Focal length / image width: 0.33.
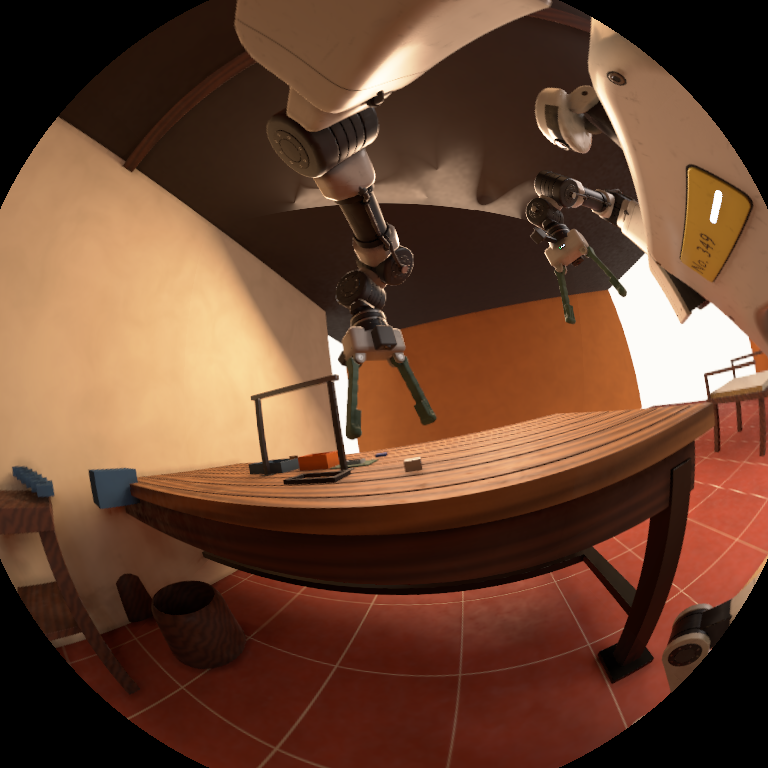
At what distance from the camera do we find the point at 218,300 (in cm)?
184.0

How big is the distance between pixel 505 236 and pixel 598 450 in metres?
3.388

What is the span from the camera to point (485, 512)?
338 mm

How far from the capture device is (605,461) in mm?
291

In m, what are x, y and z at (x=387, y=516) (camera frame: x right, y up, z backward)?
(0.006, -0.216, -0.377)

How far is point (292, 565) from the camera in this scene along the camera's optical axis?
1.480 ft

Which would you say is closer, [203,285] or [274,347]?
[203,285]

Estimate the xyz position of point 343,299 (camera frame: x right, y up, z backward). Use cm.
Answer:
(-7.2, 15.0, -43.2)

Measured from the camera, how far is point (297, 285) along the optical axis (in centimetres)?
322.9

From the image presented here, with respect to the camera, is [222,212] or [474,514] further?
[222,212]

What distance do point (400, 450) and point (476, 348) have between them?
14.621ft

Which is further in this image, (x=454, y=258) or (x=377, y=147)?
(x=454, y=258)

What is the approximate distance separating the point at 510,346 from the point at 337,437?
5.091 m

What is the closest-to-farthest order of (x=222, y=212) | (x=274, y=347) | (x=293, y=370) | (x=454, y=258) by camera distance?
1. (x=222, y=212)
2. (x=274, y=347)
3. (x=293, y=370)
4. (x=454, y=258)

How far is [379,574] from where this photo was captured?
40.2cm

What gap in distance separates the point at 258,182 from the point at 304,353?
2184 mm

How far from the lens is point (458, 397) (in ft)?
16.795

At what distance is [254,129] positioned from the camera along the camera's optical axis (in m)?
0.981

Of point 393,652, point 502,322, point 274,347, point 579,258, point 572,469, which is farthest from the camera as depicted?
point 502,322

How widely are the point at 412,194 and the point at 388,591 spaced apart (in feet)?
9.784

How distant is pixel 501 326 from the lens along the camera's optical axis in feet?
16.540

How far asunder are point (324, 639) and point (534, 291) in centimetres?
589.8

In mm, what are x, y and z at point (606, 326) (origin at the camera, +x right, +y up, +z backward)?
(5302, 1370, -4314)
